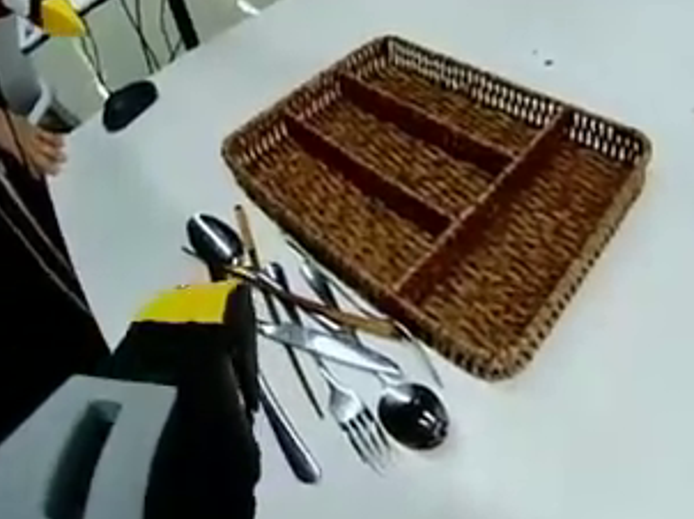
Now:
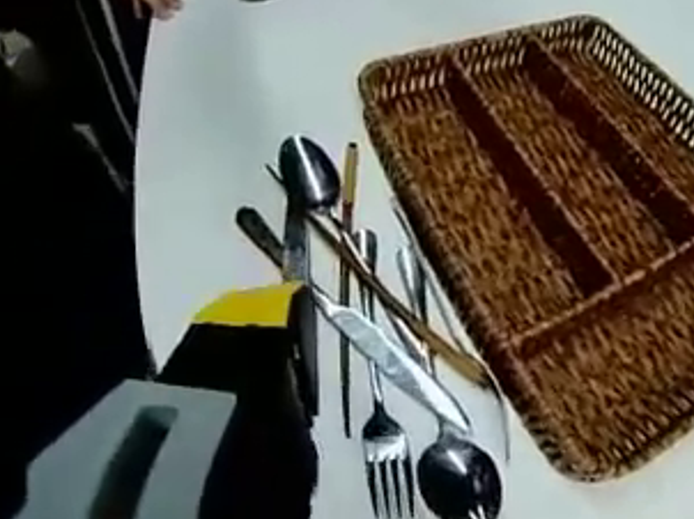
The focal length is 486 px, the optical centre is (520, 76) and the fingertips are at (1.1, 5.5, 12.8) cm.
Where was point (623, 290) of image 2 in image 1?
[464, 225]
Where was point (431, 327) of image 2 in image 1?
[343, 310]
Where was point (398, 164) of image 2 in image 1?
[275, 204]
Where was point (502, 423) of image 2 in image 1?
[422, 358]
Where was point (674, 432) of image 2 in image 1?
[555, 317]
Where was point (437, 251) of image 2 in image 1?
[327, 256]
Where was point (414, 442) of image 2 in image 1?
[367, 397]
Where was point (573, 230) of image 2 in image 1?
[416, 200]
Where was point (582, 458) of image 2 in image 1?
[491, 361]
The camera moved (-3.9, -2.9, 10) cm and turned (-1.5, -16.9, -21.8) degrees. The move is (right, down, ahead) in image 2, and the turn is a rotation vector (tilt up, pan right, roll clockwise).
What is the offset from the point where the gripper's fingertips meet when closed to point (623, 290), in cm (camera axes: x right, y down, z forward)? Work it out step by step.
In image 1: (464, 225)
Lens distortion: too large to triangulate
Estimated depth ~ 27.7 cm
Right of the camera ~ 6.5 cm
Down from the camera ~ 13.3 cm
From the fingertips = (right, down, depth) - fingertips = (6.5, 13.3, 27.7) - (1.1, 5.5, 12.8) = (5.4, 7.8, 14.9) cm
Would the fingertips close on that exact spot? no
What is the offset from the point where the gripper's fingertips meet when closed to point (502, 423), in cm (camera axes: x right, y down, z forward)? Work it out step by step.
In image 1: (422, 358)
Lens distortion: too large to triangulate
Estimated depth ~ 23.5 cm
Right of the camera ~ -1.1 cm
Down from the camera ~ 20.7 cm
From the fingertips = (right, down, depth) - fingertips = (-1.1, 20.7, 23.5) - (1.1, 5.5, 12.8) = (-2.2, 15.2, 10.7) cm
Would the fingertips close on that exact spot? no
